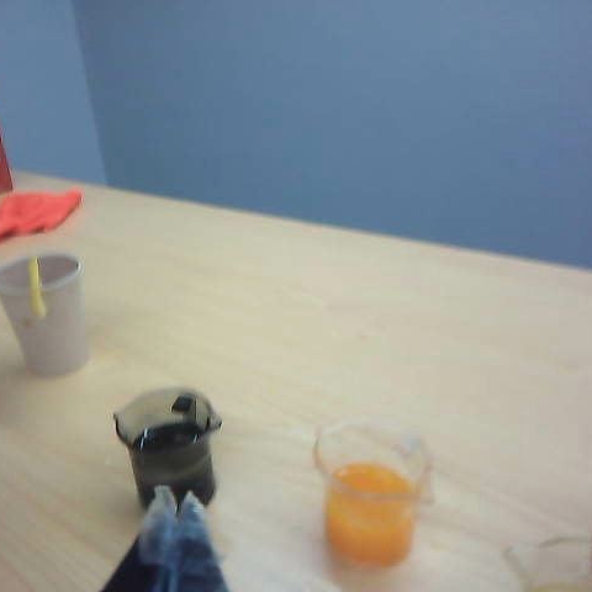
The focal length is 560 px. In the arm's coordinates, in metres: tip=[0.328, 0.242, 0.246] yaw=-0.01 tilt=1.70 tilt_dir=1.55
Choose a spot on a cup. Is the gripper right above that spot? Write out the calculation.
Cup: pixel (170, 448)
Spot straight below the gripper: below the picture
Error right in the picture ≈ -0.038 m
Error up in the picture ≈ 0.188 m
Picture right, in the arm's axes = (cos(yaw), sin(yaw)) = (cos(-0.01), sin(-0.01)) = (1.000, -0.010)
Picture up, in the arm's axes = (-sin(yaw), cos(yaw)) = (0.010, 1.000)
Move = error right · picture right + error up · picture up = -0.038 · (1.000, -0.010) + 0.188 · (0.010, 1.000) = (-0.036, 0.188) m
Goal = tip + move = (0.328, 0.242) + (-0.036, 0.188) = (0.292, 0.430) m
Length of the move = √((-0.036)² + 0.188²) = 0.191 m
Lined up (within 0.02 m)? 0.191 ≥ 0.02, so no
